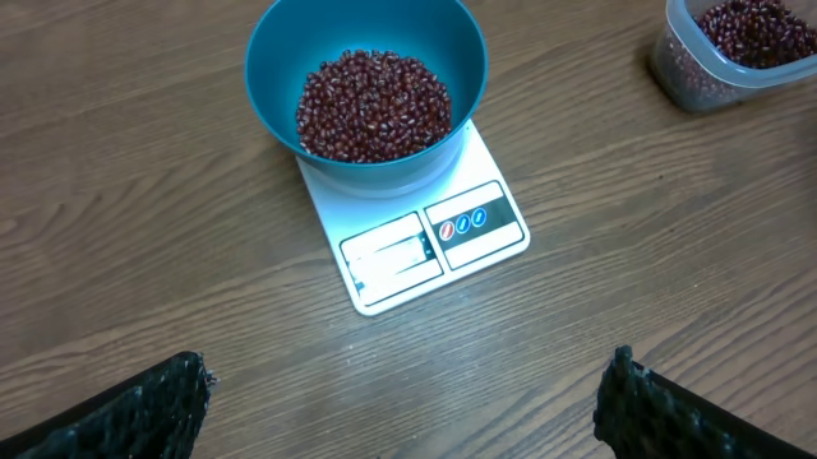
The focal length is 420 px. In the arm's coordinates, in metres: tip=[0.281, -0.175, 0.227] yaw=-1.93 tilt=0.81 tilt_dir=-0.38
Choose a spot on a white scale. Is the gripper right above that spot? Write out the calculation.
White scale: at (424, 231)
Spot straight below the gripper: (398, 382)
Error right in the image: about 0.019 m
Error up in the image: about 0.113 m
Image right, in the arm's axes = (cos(yaw), sin(yaw)) = (cos(-1.93), sin(-1.93)) = (-0.352, -0.936)
Image up, in the arm's axes = (-sin(yaw), cos(yaw)) = (0.936, -0.352)
Move = error right * image right + error up * image up = 0.019 * (-0.352, -0.936) + 0.113 * (0.936, -0.352) = (0.099, -0.058) m
Target = tip + move = (0.281, -0.175) + (0.099, -0.058) = (0.380, -0.233) m
Distance to move = sqrt(0.099^2 + (-0.058)^2) = 0.115 m
Lined up (within 0.02 m)? 0.115 >= 0.02, so no
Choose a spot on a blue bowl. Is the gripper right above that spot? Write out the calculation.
Blue bowl: at (427, 29)
Spot straight below the gripper: (398, 382)
Error right in the image: about 0.018 m
Error up in the image: about 0.266 m
Image right, in the arm's axes = (cos(yaw), sin(yaw)) = (cos(-1.93), sin(-1.93)) = (-0.352, -0.936)
Image up, in the arm's axes = (-sin(yaw), cos(yaw)) = (0.936, -0.352)
Move = error right * image right + error up * image up = 0.018 * (-0.352, -0.936) + 0.266 * (0.936, -0.352) = (0.243, -0.110) m
Target = tip + move = (0.281, -0.175) + (0.243, -0.110) = (0.524, -0.285) m
Distance to move = sqrt(0.243^2 + (-0.110)^2) = 0.267 m
Lined up (within 0.02 m)? 0.267 >= 0.02, so no
